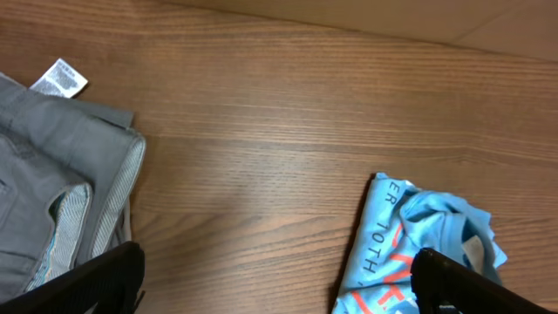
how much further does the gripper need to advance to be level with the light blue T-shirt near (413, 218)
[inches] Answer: 8.1 inches
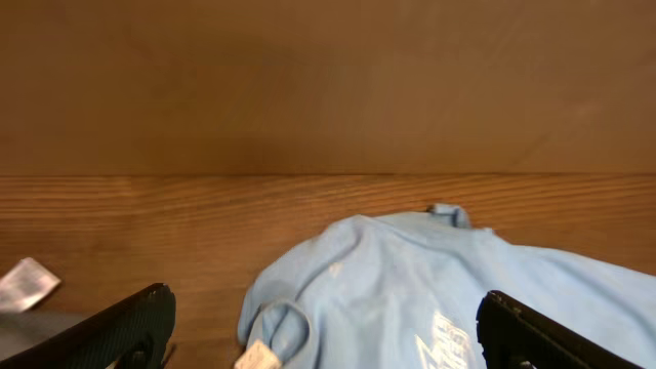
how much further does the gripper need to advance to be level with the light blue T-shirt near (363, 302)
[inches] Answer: 6.6 inches
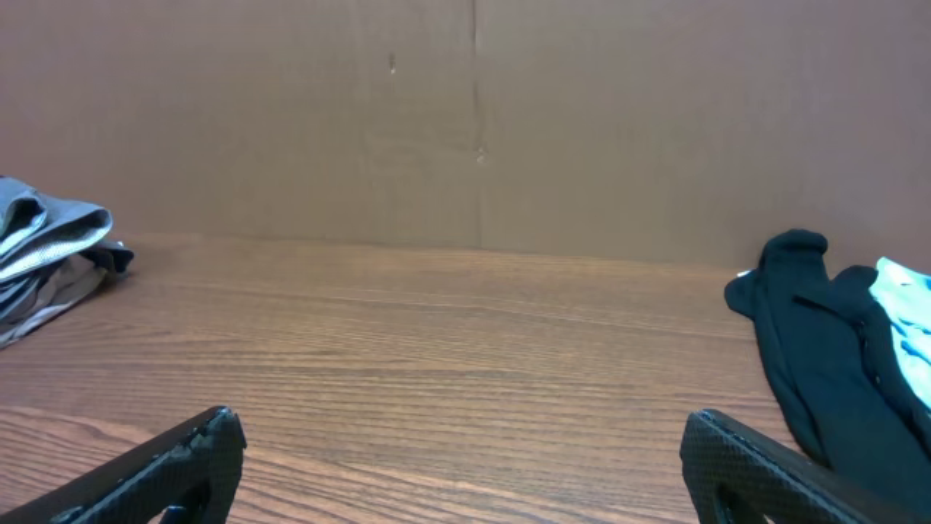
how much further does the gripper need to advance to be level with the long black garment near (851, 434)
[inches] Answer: 6.4 inches
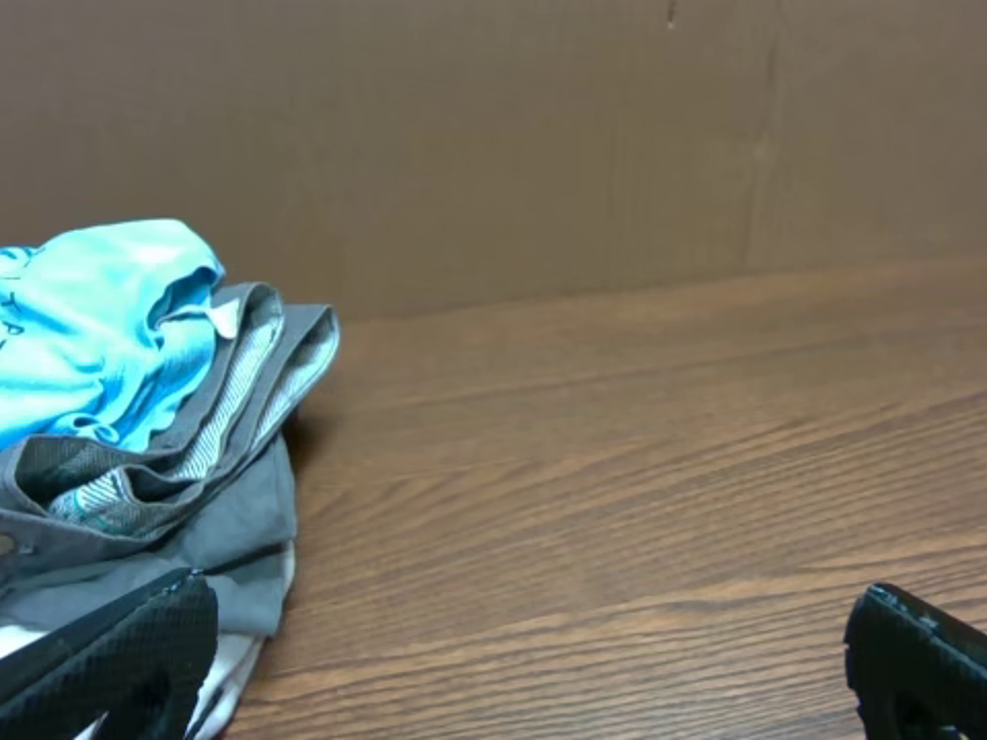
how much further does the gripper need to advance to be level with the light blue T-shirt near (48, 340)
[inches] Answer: 8.9 inches
